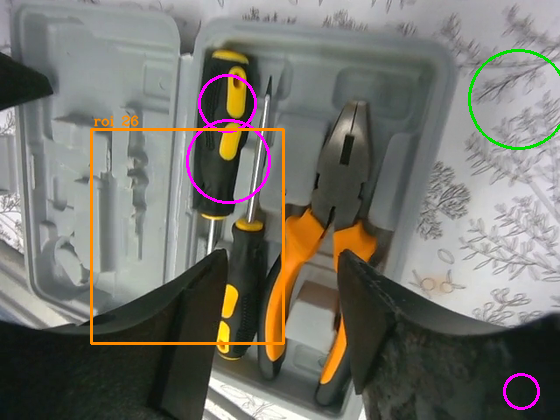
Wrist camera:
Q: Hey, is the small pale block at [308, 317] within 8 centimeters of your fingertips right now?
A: Yes
